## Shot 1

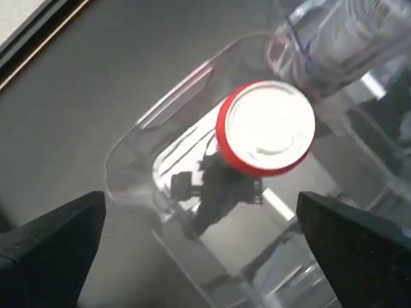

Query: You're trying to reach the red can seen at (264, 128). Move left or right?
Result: right
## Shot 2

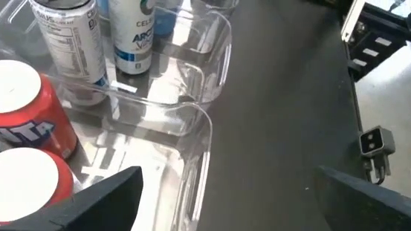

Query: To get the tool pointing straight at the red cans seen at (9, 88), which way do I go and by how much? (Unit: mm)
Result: 175 to the left, 25 up
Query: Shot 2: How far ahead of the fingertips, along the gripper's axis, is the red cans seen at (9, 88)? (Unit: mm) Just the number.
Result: 102
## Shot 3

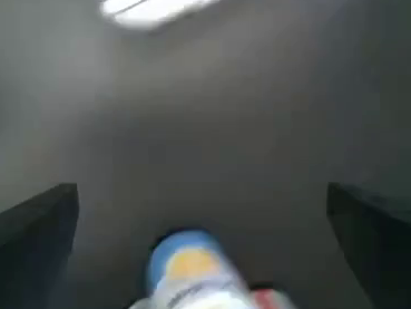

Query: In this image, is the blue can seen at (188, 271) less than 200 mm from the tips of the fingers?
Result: Yes.
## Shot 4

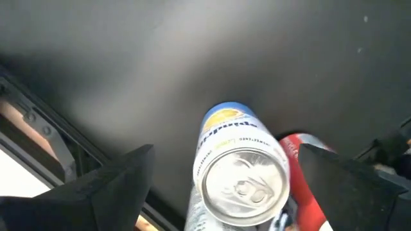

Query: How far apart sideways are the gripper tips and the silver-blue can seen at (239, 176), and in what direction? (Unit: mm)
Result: 9 to the right
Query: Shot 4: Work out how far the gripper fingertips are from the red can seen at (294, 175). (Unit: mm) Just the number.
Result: 95
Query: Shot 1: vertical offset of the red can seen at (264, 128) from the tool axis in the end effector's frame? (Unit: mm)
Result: 13 up
